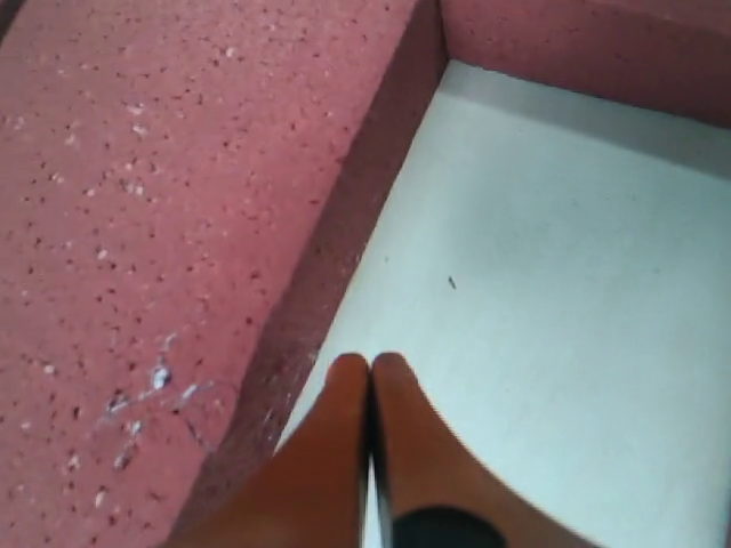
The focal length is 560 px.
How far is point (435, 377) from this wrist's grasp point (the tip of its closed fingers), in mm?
54

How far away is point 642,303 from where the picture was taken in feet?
0.524

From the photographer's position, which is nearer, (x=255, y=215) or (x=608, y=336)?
(x=255, y=215)

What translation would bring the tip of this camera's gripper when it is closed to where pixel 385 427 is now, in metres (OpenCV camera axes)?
(0.002, -0.004, -0.033)

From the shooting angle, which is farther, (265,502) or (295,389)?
(295,389)

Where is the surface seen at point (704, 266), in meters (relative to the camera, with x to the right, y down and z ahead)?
(0.095, 0.005, 0.158)

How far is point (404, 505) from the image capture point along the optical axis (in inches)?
2.59

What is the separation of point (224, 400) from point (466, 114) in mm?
117

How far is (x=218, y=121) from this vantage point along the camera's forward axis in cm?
14.8

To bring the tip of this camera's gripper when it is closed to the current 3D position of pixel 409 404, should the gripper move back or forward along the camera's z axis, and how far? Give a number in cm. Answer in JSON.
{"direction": "back", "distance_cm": 2.7}

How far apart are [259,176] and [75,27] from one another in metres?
0.079

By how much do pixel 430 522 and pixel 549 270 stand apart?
11.9 centimetres

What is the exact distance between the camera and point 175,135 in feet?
0.493

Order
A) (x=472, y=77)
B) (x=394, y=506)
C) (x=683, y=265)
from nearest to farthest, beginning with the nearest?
(x=394, y=506)
(x=683, y=265)
(x=472, y=77)

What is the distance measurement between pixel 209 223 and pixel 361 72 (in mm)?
54

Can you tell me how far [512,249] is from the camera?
0.172 meters

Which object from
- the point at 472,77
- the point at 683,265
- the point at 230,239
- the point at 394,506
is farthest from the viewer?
the point at 472,77

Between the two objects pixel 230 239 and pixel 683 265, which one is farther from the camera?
pixel 683 265

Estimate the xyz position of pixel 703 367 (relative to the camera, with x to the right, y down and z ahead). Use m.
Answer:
(0.091, 0.032, 0.152)

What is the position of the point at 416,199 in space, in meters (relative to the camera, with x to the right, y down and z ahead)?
(0.017, -0.016, 0.182)

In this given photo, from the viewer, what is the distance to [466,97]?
0.611 feet

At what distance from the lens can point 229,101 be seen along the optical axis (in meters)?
0.149

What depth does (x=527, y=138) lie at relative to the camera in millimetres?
178

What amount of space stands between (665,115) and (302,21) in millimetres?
110

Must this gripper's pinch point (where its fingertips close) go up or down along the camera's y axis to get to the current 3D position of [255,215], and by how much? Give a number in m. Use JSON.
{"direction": "up", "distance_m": 0.040}

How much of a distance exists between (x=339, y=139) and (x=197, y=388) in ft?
0.224

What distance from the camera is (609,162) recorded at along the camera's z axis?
0.560 ft
